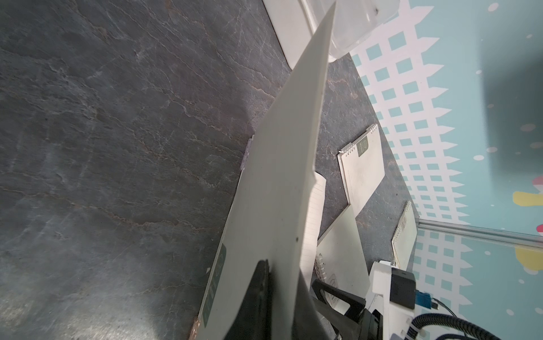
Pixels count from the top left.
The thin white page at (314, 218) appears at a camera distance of 14 inches.
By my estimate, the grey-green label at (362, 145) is 18 inches from the camera.
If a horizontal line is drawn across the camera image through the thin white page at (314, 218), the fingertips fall below it.
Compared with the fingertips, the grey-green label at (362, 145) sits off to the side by 8 inches right.
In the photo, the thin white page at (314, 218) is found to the right of the gripper.
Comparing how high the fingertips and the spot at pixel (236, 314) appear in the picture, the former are higher.
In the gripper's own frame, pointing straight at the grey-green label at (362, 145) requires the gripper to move down.
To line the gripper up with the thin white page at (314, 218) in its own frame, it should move 3 inches right and 6 inches down.
